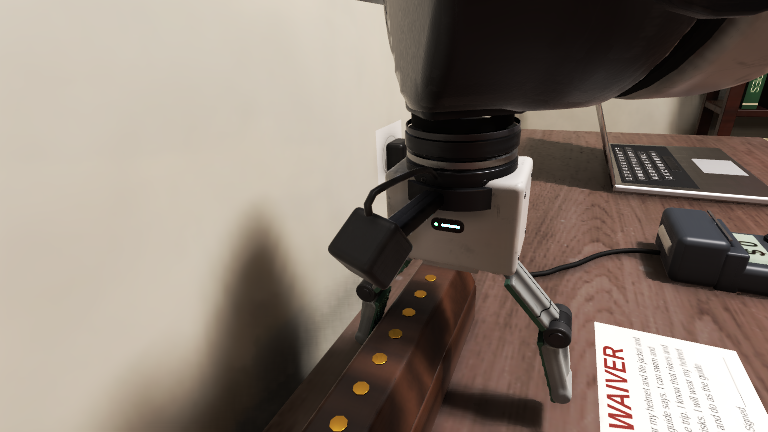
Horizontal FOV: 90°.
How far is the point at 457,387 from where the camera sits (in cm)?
30.3

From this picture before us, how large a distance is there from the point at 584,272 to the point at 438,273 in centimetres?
21.5

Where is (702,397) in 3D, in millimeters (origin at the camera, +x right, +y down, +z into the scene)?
(233, 133, 284)

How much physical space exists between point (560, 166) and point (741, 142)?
506mm

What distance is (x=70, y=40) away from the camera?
0.168m

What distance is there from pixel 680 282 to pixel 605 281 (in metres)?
0.075

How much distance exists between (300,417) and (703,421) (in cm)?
28.2

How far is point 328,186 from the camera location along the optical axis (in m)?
0.372

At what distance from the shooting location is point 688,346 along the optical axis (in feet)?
1.087

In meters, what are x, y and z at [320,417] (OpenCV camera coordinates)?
(-0.034, 0.108, 0.207)

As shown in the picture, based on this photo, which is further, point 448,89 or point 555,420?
point 555,420

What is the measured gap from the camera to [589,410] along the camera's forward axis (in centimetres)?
27.9

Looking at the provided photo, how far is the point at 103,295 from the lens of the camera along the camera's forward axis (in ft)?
0.638

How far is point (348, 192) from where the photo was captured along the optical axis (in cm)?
40.9

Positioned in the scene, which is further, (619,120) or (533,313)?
(619,120)

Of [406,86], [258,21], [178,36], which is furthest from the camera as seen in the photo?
[258,21]

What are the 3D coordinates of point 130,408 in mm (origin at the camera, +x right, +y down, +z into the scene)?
(-141, 107, 215)

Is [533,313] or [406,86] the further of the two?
[533,313]

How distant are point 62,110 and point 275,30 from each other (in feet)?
0.509

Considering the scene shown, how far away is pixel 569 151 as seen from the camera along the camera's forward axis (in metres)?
0.931

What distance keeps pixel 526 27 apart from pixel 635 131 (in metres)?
1.848

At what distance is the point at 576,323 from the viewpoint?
36.6 centimetres

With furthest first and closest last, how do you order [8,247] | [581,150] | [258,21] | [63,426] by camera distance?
[581,150] > [258,21] > [63,426] > [8,247]
